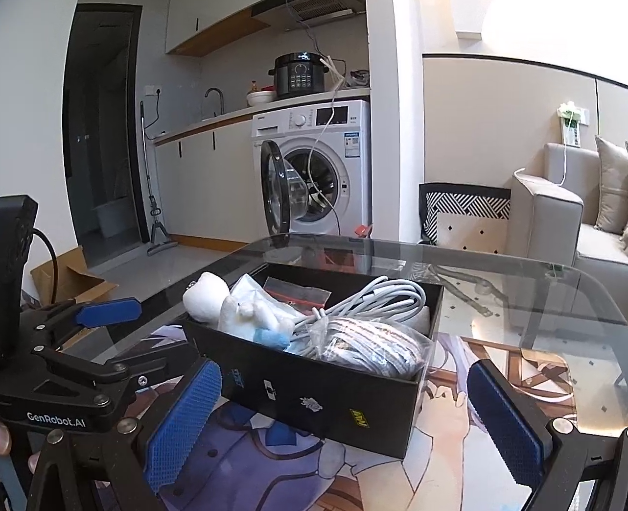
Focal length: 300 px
Checking: how far is the spot at pixel column 479, row 389 from the spot at pixel column 247, row 126? (Unit: metres) Answer in a sentence.
That's roughly 1.717m.
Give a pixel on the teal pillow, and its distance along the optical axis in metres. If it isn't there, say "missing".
missing
Work out which of the spot at pixel column 522, row 425 and the black box at column 311, row 395 is closer to the camera. Answer in a sentence. If it isn't there, say "missing".
The closer one is the spot at pixel column 522, row 425.
